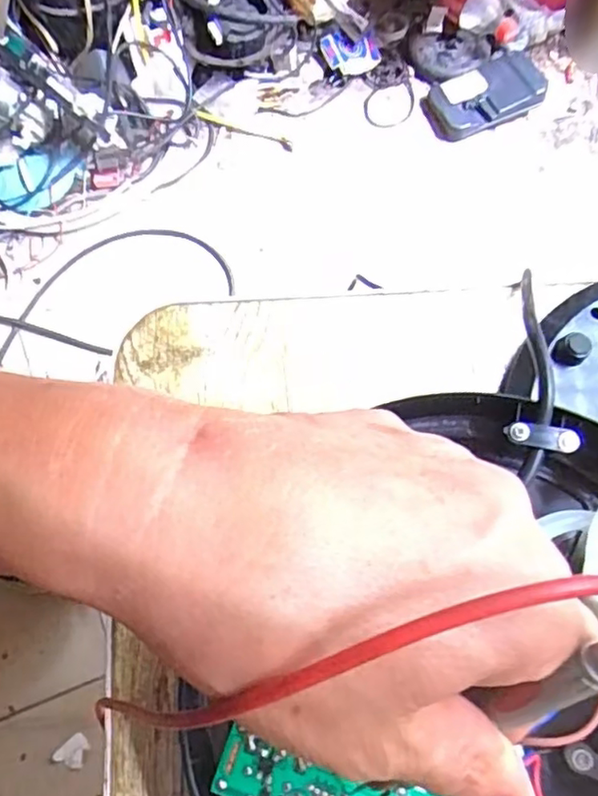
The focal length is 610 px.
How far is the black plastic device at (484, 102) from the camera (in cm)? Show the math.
Opposite edges: (430, 123), (542, 72)
Real span ≈ 19.4 cm
Apparent span = √((542 - 430)² + (123 - 72)²) = 123 px
Depth = focal length × real span / apparent span = 610 × 19.4 / 123 = 96.2 cm
